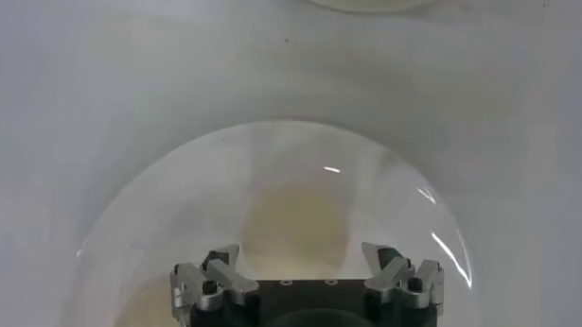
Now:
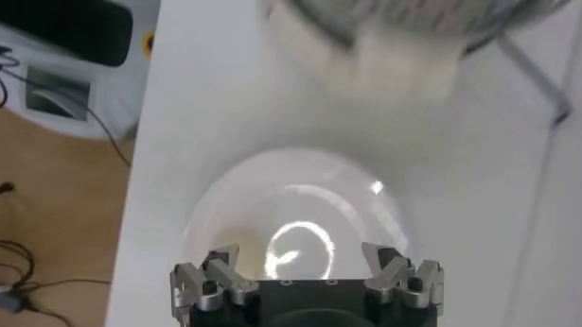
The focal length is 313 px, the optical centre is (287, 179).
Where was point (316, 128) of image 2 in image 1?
[300, 87]
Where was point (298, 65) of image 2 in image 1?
out of view
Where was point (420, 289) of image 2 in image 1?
on the gripper
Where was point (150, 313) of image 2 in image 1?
out of view
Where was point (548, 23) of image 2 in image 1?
out of view
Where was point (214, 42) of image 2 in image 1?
out of view
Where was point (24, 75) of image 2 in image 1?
out of view
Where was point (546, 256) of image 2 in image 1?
out of view
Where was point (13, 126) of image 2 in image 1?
out of view
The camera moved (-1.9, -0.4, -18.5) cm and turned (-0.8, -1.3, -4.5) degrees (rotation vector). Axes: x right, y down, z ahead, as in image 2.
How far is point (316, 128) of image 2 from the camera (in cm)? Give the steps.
In image 1: (300, 87)
Lens distortion: small
Corrected for the turn = (300, 87) rotated by (0.8, 1.3, 4.5) degrees = (315, 84)
Shift in y = 84 - 128 = -44 px
Pixels from centre = 84 - 179 = -95 px
Depth = (focal length × move down - pixels from centre × move ahead) / shift = (313 × (-0.4) - (-95) × (-18.5)) / (-44) = (-125.2 - 1757.5) / (-44) = -1882.7 / (-44) = 42.8 cm
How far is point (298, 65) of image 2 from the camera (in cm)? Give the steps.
In image 1: out of view, so can't triangulate
Depth by eye ≈ 42.1 cm
